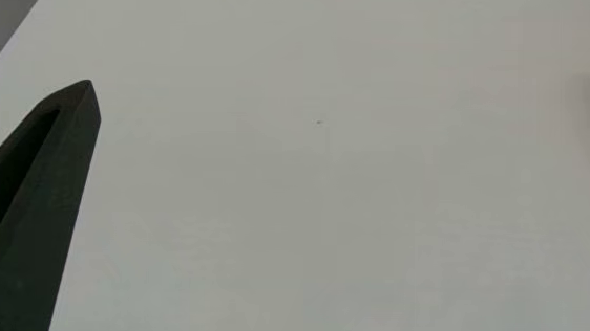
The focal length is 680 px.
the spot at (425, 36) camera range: 53 centimeters
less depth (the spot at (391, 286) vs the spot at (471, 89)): the spot at (391, 286)
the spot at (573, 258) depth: 38 centimeters
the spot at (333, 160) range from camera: 42 centimeters
